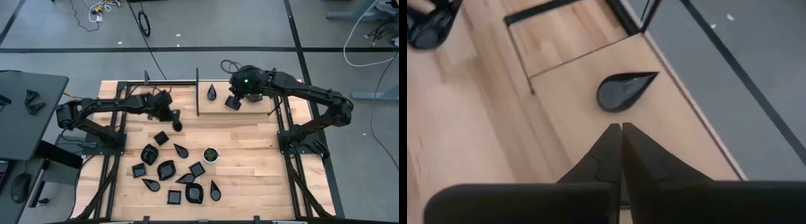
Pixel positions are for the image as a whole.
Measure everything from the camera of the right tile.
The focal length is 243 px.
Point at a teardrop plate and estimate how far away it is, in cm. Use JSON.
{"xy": [624, 91], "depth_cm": 34.2}
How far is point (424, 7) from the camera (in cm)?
40.5
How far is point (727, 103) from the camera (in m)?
1.402
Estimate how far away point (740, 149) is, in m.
1.311
